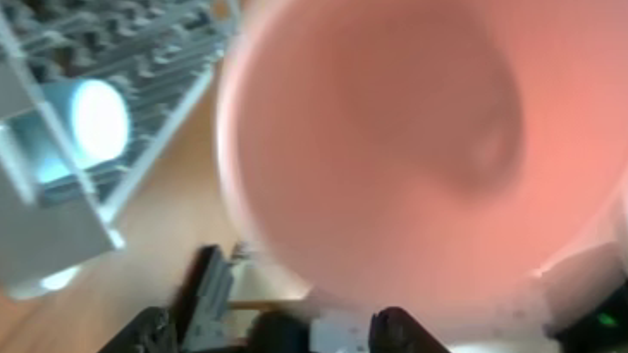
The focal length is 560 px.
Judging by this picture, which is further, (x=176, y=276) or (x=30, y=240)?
(x=176, y=276)

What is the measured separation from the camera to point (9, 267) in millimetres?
375

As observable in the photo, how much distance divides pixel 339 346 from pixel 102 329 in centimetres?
20.7

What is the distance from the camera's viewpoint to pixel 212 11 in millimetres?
749

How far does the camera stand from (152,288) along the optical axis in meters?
0.578

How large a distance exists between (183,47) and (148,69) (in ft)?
0.242

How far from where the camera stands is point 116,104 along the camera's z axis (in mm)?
386

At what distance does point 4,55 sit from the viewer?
30.3 centimetres

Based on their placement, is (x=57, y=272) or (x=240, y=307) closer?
(x=57, y=272)

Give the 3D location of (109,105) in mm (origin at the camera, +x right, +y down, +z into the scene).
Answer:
(-143, -49, 378)

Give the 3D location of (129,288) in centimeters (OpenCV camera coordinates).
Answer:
(-18.0, 10.8, 53.9)

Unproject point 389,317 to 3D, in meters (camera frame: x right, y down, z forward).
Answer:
(0.012, 0.022, 0.091)

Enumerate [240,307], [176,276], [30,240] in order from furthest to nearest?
1. [240,307]
2. [176,276]
3. [30,240]

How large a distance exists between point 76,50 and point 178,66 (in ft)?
0.480

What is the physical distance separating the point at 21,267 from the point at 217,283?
31.9 centimetres

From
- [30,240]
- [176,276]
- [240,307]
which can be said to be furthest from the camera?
[240,307]

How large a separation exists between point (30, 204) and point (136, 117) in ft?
0.741

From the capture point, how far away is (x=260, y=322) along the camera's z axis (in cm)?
50.6

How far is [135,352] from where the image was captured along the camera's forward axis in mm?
75

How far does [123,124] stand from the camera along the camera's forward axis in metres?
0.389

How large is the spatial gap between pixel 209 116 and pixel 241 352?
0.422 metres

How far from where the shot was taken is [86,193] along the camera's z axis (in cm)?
34.6
